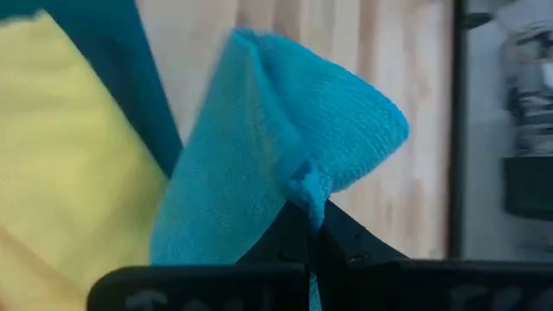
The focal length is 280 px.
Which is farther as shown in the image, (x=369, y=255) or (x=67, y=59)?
(x=67, y=59)

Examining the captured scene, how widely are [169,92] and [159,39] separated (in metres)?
0.049

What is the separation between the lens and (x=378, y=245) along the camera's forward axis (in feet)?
0.218

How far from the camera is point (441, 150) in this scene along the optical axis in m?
0.467

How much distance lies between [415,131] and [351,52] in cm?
16.5

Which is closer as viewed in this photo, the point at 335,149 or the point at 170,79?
the point at 335,149

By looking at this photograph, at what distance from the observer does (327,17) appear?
0.354m

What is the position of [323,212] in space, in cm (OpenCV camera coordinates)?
(1.4, 1.7, 8.8)

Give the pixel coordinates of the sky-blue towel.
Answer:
(307, 187)

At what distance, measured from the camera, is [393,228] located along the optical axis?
404 mm

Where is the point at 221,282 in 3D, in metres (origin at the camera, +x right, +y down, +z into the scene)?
(-0.007, 0.016, 0.035)

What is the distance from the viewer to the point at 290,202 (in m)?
0.097

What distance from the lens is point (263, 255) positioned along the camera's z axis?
0.203ft

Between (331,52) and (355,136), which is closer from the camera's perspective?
(355,136)

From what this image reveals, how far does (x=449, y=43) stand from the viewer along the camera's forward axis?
49.2 centimetres

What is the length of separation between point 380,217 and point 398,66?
225 millimetres

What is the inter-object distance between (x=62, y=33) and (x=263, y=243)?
0.235 m

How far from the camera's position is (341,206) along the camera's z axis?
1.170ft
